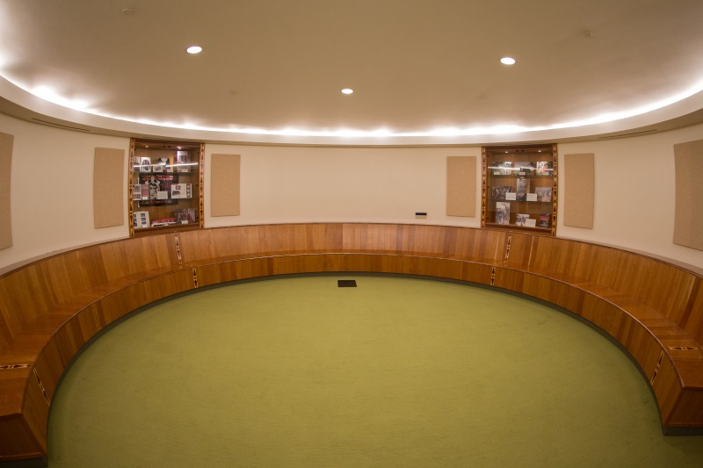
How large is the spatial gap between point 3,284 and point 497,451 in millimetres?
4350

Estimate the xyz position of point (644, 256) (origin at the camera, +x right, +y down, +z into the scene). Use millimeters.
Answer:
(3592, 280, 4363)

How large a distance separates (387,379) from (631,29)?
3.26m

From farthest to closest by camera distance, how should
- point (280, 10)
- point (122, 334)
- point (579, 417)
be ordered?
point (122, 334), point (579, 417), point (280, 10)

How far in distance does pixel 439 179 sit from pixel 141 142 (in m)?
5.61

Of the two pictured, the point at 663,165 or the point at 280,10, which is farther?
the point at 663,165

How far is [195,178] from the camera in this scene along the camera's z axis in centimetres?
688

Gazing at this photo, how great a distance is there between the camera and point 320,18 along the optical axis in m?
2.31

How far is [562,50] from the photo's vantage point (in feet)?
8.99

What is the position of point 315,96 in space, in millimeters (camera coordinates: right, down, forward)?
(-423, -1641, 4234)

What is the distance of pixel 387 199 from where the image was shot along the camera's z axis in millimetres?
7840

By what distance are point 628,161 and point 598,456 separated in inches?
175

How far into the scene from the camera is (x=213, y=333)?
435cm

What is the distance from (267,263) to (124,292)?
246 cm

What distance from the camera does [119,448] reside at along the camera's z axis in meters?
2.45

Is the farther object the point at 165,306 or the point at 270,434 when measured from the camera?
the point at 165,306

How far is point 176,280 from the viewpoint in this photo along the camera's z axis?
5574mm

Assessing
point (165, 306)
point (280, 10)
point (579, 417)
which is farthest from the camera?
point (165, 306)

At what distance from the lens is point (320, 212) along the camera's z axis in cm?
786

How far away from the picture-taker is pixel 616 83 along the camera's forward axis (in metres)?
3.50

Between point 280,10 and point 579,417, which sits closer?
point 280,10

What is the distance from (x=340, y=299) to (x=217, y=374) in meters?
2.52

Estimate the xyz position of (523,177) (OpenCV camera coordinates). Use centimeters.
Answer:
(327, -107, 677)
